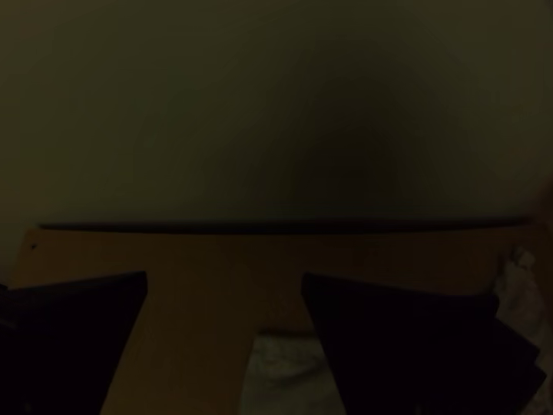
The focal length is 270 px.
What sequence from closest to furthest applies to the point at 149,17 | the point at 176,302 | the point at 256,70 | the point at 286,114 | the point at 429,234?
the point at 149,17 → the point at 256,70 → the point at 286,114 → the point at 176,302 → the point at 429,234

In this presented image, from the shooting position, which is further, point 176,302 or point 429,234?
point 429,234

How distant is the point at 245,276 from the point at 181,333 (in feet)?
0.285

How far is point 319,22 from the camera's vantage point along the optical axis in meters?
0.143

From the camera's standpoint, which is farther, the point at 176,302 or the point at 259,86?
the point at 176,302

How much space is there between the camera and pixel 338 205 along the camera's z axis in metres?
0.321

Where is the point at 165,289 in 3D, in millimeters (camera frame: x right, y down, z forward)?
(-107, 82, 238)

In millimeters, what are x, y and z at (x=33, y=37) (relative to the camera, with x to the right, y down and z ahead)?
(-154, -120, 91)

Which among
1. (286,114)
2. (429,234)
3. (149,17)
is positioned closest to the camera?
(149,17)

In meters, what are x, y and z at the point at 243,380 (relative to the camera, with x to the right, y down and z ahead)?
(-0.022, 0.153, 0.198)

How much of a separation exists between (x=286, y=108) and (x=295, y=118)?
0.012m

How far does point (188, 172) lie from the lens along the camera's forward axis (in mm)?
236

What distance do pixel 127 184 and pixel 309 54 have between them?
20.3 centimetres

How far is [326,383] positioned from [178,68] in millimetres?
287

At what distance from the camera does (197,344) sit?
0.211 m

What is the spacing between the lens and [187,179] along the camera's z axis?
0.802 feet

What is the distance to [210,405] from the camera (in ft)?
0.583

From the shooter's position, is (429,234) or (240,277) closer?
(240,277)

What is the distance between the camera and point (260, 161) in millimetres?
243

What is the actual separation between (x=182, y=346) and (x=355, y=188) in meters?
0.247

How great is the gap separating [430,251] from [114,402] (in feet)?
1.346

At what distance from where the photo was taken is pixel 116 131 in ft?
0.590

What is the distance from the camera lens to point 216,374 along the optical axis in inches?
7.75
